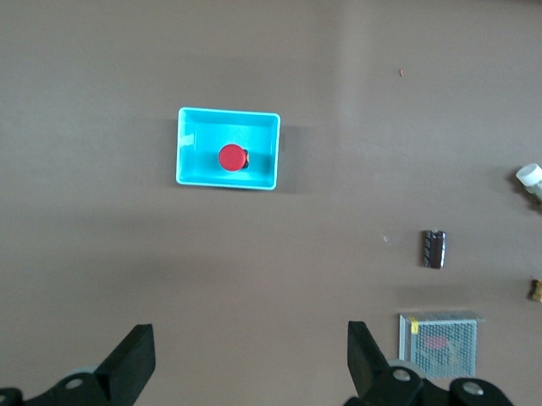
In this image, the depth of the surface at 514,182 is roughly 55.1 cm.
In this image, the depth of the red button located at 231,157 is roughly 46.1 cm.
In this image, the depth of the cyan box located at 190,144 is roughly 51.2 cm.
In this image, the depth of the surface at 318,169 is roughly 54.2 cm.
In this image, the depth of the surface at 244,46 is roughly 51.9 cm.
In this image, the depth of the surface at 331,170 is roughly 54.3 cm.
